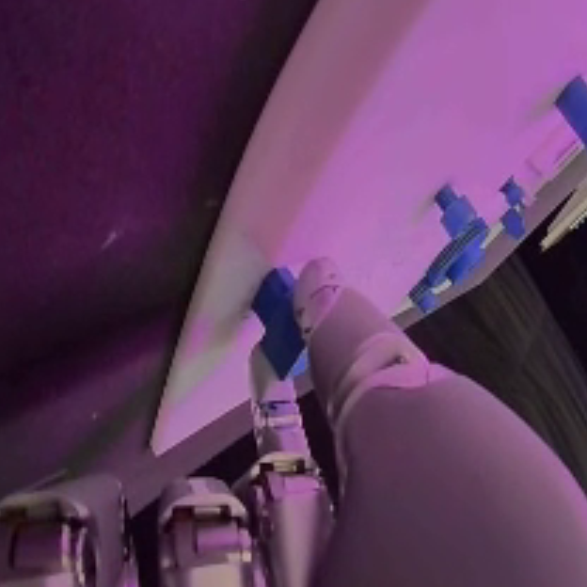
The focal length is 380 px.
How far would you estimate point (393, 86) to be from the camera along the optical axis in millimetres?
77

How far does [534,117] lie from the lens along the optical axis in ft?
0.446

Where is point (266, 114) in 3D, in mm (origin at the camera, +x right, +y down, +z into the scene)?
(-7, -34, 90)

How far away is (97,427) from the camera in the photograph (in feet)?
0.421

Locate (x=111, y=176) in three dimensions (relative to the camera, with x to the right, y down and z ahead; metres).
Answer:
(-0.037, -0.021, 0.075)

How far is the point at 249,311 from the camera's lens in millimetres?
141

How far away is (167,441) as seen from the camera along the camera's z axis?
0.559 ft

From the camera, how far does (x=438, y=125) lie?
0.325ft

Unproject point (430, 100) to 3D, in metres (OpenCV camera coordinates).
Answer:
(0.031, -0.039, 0.088)

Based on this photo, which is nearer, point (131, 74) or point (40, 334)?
point (131, 74)

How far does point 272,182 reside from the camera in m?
0.093

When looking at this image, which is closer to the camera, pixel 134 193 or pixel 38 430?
pixel 134 193

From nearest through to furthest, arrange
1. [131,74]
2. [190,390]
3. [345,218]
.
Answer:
[131,74] < [345,218] < [190,390]

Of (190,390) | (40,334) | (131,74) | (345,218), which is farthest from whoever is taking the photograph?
(190,390)

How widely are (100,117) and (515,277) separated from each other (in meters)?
2.665

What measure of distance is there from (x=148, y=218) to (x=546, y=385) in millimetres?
2300

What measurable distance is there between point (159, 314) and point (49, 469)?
64mm

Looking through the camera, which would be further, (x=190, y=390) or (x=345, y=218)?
(x=190, y=390)

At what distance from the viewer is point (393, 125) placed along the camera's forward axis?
0.087 m

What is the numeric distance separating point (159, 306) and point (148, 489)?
0.141 metres

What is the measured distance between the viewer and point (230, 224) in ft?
0.340

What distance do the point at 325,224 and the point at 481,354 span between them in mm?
1821

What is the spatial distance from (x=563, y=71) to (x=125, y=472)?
23.3cm
